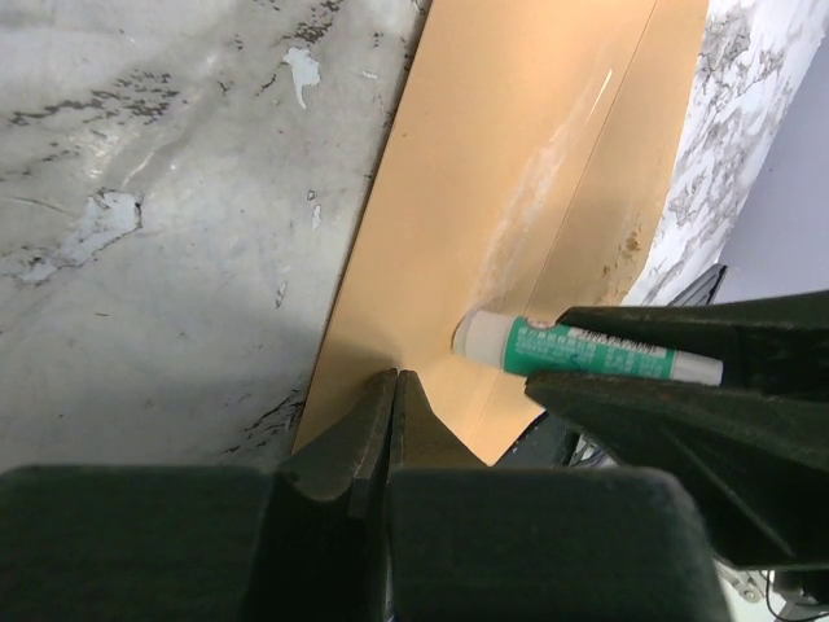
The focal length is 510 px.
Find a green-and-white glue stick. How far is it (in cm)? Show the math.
Pixel: (522, 346)
Edge pixels: (457, 334), (719, 383)
Apparent size = √((719 − 457)² + (383 − 334)²) = 267 px
True size ≈ 7.6 cm
Distance from the camera = focal length × true size / apparent size = 510 × 7.6 / 267 = 14.5 cm
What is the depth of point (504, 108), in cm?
13.4
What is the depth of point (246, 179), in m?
0.09
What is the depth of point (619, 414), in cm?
14.2
